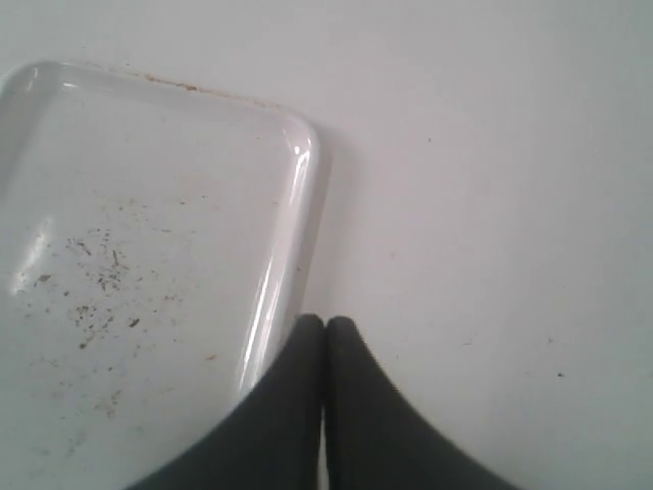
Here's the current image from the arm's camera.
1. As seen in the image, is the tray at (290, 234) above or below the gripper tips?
above
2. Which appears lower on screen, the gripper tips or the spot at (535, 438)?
the spot at (535, 438)
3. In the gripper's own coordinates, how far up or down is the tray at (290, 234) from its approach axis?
down: 3.7 cm
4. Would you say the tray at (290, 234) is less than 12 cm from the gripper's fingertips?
no
